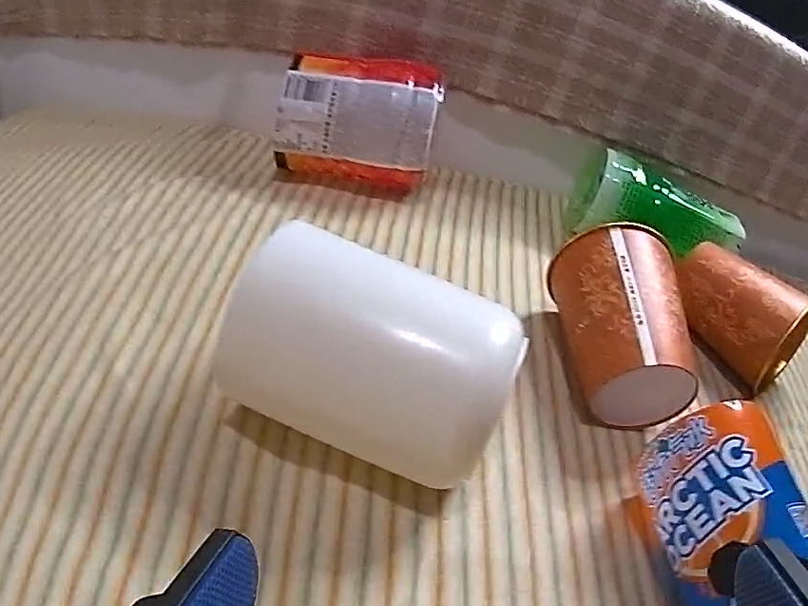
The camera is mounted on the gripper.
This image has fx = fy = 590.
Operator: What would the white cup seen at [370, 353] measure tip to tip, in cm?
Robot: About 10.0 centimetres
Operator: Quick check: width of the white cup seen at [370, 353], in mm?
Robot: About 69 millimetres
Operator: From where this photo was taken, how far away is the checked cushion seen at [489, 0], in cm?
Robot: About 31.9 centimetres
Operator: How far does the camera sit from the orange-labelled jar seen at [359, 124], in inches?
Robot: About 12.4 inches
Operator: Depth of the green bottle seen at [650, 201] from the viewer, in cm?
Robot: About 37.7 centimetres
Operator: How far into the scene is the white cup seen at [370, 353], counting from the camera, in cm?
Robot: About 18.4 centimetres
